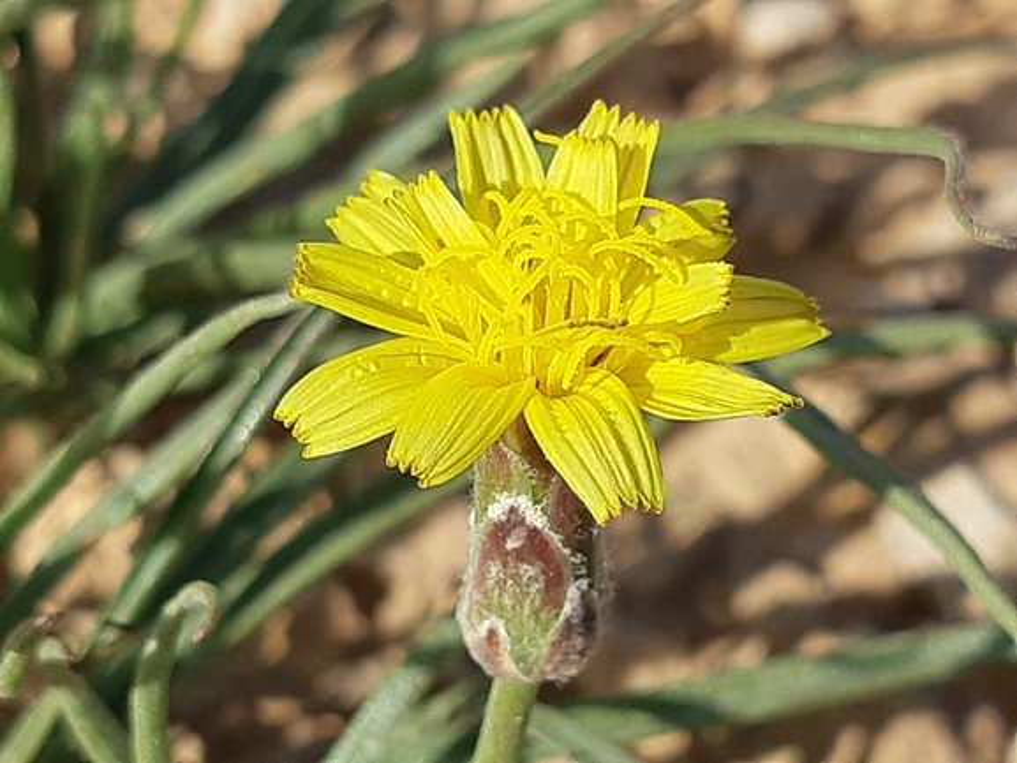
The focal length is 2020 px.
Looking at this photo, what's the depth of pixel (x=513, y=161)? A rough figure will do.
Its depth is about 14 cm.
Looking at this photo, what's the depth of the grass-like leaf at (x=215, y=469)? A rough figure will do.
Its depth is about 14 cm.
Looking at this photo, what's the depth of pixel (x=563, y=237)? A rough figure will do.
Its depth is about 13 cm.
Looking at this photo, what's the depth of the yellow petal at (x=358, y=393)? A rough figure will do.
Its depth is about 13 cm.
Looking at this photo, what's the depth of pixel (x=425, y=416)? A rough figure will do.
Its depth is about 12 cm.
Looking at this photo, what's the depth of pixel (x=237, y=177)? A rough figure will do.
Its depth is about 18 cm.
